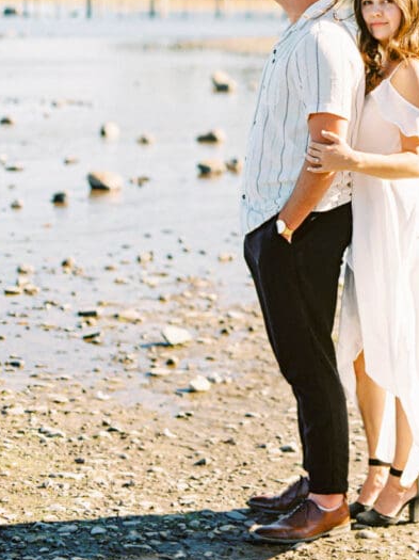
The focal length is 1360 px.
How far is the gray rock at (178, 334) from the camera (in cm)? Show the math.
Edge pixels: (160, 336), (192, 336)
Physical size ≈ 21.1 cm
Apparent size = 192 - 160 = 32 px
Distance from the camera = focal length × physical size / apparent size = 1360 × 21.1 / 32 = 896.8 cm
